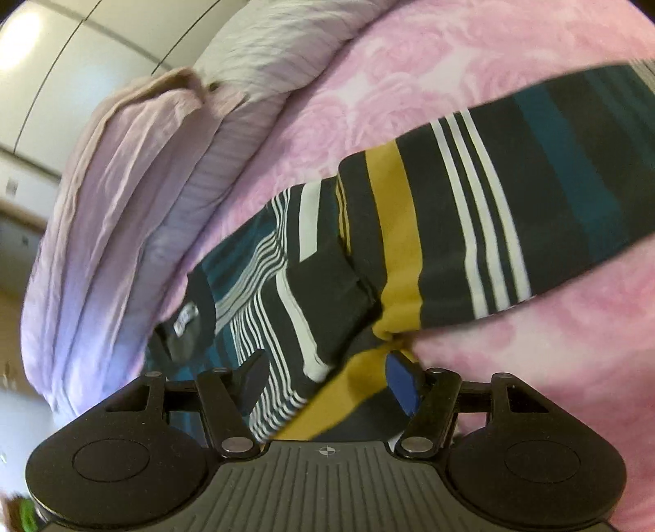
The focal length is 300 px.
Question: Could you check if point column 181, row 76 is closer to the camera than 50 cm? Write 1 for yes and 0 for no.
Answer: 1

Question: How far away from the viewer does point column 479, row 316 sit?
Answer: approx. 0.161 m

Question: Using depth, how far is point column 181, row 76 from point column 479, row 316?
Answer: approx. 0.425 m

